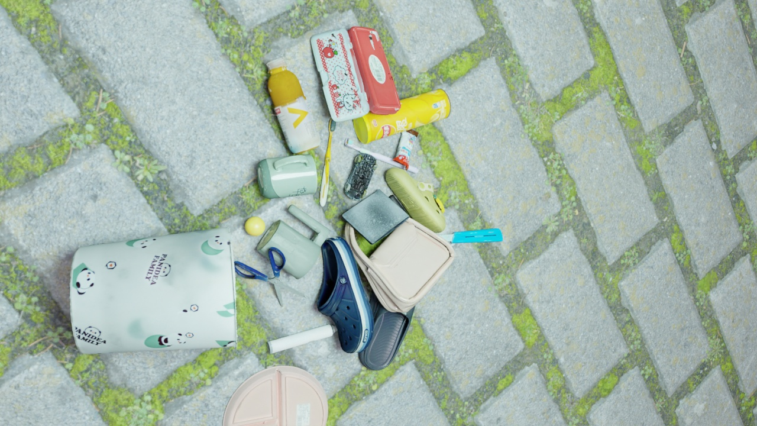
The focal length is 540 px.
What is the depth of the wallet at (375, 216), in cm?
117.2
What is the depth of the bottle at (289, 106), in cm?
109.5
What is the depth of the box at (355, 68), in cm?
112.5
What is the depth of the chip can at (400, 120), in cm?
119.4
